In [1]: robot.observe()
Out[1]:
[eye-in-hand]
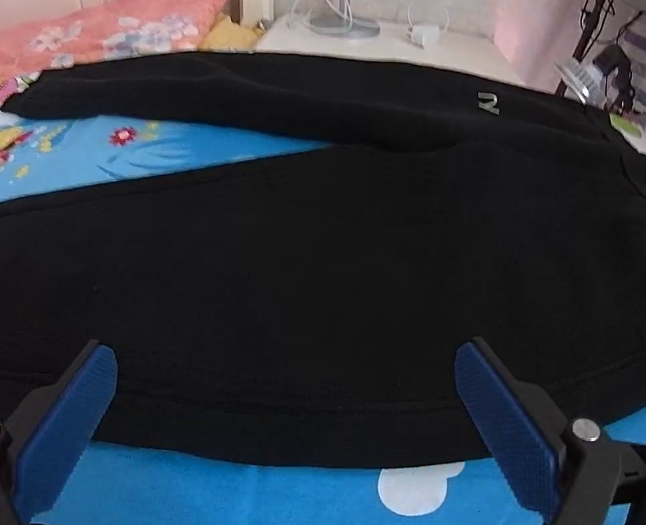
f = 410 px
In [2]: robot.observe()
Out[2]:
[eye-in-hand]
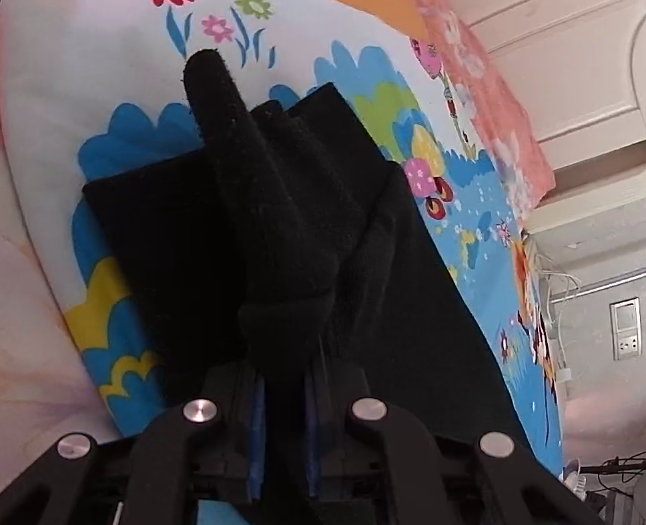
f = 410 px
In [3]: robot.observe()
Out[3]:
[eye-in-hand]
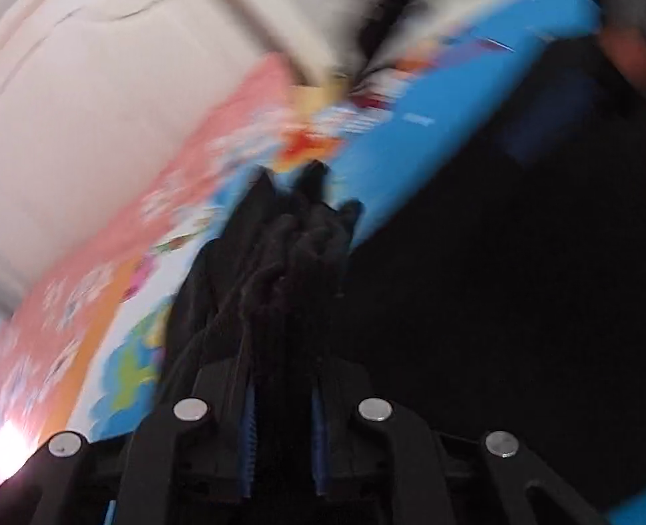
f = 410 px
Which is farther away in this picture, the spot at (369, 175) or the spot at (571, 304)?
the spot at (369, 175)

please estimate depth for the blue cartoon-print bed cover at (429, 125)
14.0 inches

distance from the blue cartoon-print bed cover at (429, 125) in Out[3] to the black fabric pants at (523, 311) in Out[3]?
9.1 inches

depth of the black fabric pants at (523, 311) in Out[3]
7.1 inches

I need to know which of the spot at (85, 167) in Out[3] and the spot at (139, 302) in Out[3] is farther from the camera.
the spot at (85, 167) in Out[3]

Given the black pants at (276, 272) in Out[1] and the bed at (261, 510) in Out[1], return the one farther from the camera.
the black pants

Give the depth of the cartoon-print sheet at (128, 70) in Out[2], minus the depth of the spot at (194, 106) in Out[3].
-30.4 inches

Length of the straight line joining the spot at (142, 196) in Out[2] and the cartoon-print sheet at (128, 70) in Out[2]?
2.2 inches

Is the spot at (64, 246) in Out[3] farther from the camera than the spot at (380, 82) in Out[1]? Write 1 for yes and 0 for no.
1

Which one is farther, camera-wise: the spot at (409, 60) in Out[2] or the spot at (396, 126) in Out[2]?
the spot at (409, 60) in Out[2]

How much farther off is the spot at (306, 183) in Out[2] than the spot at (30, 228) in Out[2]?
2.7 inches

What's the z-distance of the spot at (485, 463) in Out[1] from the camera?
7.7 inches

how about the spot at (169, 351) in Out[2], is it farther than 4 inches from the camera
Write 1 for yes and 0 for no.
1

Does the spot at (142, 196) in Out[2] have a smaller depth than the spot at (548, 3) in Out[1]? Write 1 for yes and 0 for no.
1

